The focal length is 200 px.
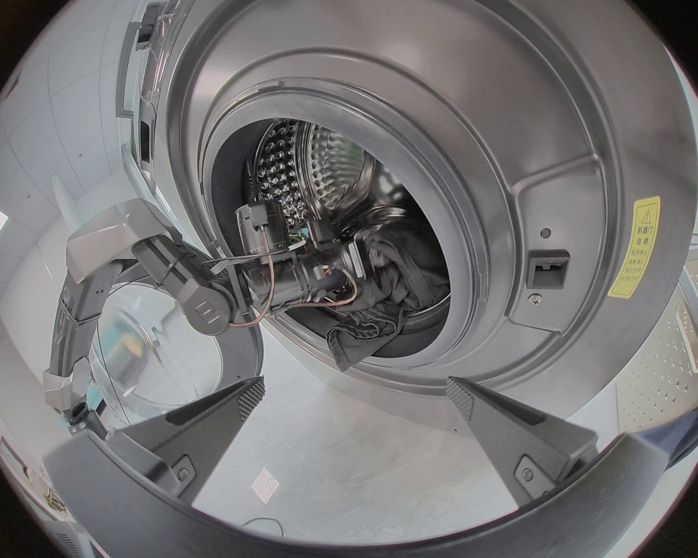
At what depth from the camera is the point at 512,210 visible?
7.1cm

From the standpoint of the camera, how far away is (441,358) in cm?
17.0

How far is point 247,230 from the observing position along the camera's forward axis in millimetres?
184

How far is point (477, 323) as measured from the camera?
120 millimetres

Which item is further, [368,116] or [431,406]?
[431,406]

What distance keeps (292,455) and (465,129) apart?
2.417 ft

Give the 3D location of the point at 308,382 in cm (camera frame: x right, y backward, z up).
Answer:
(-15.1, -65.9, -38.0)

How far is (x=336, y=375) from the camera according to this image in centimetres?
41.7

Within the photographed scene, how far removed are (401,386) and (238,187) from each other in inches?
14.34

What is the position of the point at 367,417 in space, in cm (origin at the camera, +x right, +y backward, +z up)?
(5.0, -47.3, -38.9)

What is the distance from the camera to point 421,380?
0.231 metres

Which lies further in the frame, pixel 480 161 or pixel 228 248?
pixel 228 248

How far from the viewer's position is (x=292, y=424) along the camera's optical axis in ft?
1.756

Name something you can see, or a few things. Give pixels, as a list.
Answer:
- black garment [353,342]

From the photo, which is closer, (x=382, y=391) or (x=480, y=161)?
(x=480, y=161)

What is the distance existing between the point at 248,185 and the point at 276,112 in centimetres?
16.8

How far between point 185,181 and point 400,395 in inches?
18.30

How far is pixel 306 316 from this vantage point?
0.336 metres
